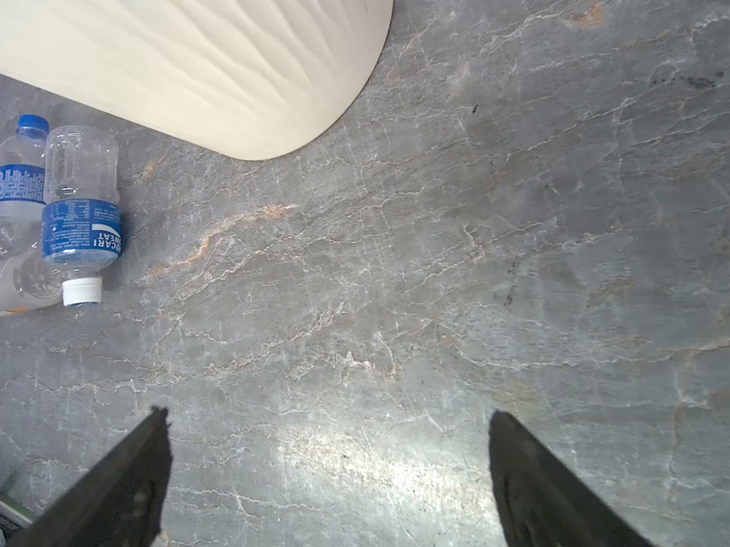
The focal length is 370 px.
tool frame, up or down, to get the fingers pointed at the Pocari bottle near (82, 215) down
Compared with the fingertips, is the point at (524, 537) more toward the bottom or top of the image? bottom
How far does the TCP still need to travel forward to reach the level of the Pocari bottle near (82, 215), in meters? approximately 0.248 meters
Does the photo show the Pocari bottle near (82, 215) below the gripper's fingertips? nope
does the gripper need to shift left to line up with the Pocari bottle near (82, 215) yep
